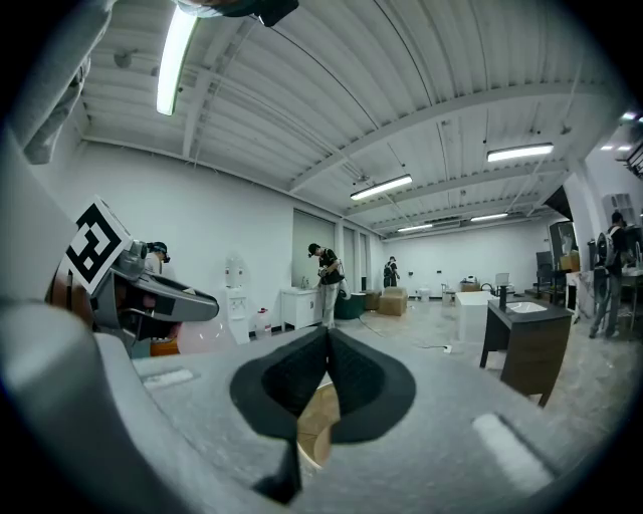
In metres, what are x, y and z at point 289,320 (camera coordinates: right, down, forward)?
(-0.663, 1.235, 2.589)

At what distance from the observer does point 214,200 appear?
2087 millimetres

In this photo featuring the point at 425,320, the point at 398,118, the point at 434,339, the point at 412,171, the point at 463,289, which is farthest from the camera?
the point at 463,289

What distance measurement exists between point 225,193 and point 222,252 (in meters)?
1.02

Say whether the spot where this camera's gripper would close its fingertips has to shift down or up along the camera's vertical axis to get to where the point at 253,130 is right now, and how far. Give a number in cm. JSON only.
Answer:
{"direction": "up", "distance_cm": 174.8}

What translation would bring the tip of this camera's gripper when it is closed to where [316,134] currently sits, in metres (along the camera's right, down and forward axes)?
(-0.118, -1.651, 1.625)

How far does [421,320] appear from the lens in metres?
3.00

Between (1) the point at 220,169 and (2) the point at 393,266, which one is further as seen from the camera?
(2) the point at 393,266

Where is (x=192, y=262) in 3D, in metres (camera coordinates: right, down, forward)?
(-1.957, 0.140, 1.799)

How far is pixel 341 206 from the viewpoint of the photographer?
13.648ft

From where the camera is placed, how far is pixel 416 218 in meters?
4.56

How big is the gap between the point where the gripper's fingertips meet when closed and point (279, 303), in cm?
297.4

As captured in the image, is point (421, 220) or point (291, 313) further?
point (421, 220)

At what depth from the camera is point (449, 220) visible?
4362 millimetres

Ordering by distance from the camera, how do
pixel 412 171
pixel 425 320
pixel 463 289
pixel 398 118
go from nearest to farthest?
pixel 398 118 → pixel 412 171 → pixel 425 320 → pixel 463 289

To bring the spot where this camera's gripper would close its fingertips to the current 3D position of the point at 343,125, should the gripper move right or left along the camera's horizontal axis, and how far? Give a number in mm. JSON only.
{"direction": "right", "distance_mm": 230}

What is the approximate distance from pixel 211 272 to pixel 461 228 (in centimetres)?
696.0

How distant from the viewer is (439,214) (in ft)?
13.29

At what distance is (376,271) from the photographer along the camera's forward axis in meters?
5.87

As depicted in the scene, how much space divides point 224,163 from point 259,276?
2057 millimetres

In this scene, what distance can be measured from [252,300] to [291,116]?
280.6 centimetres

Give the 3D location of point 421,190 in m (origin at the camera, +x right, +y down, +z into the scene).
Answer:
(2.148, -1.420, 2.968)

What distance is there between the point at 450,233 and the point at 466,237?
60.1cm

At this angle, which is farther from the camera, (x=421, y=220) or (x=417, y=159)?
(x=421, y=220)

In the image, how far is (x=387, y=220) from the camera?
17.046ft

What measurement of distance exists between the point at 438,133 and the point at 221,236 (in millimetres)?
3629

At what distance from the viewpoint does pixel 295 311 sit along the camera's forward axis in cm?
249.3
